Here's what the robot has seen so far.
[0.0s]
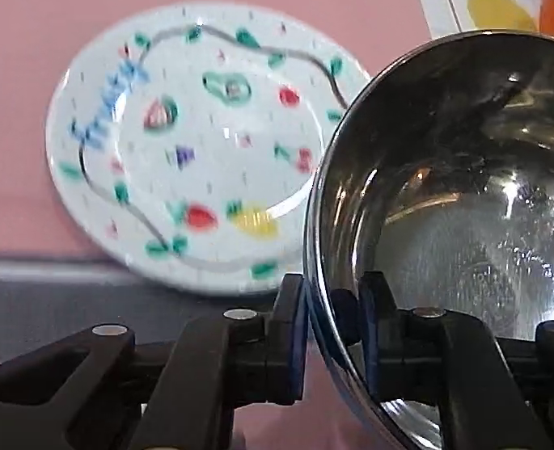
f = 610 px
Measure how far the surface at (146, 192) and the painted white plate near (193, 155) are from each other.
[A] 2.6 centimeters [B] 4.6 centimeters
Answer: A
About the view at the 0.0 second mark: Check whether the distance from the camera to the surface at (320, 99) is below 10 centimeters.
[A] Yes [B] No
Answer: B
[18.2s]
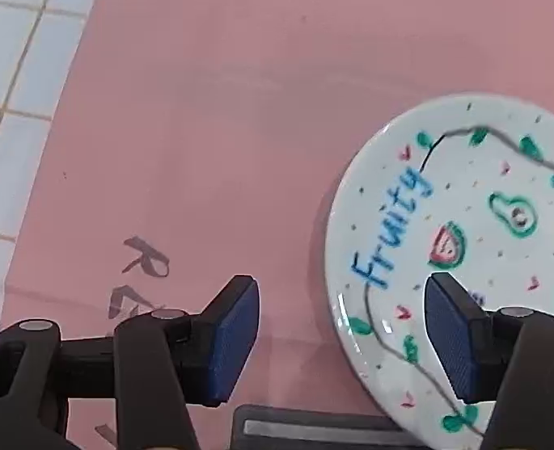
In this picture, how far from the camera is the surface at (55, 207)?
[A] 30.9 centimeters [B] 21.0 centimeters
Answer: B
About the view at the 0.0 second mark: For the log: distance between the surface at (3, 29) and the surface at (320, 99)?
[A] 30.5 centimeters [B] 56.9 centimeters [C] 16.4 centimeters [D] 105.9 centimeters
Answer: C
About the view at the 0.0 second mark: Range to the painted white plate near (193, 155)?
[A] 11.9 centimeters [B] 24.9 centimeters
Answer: B
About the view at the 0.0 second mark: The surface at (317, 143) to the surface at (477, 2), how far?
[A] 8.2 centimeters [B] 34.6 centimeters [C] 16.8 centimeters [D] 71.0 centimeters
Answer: C
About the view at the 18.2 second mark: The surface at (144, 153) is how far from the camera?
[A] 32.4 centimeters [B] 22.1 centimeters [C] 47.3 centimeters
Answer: B
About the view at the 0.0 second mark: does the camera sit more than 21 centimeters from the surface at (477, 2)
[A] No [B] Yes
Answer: B
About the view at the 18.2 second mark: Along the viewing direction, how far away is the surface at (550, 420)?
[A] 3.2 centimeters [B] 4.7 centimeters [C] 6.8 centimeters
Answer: C
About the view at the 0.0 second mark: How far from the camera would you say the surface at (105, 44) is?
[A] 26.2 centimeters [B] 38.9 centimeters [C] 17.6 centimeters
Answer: A
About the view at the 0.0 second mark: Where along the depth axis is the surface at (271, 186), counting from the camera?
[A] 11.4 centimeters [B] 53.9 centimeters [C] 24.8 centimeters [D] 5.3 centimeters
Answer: C
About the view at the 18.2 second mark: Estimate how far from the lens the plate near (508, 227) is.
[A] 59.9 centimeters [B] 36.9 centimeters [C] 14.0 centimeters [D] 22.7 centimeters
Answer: D
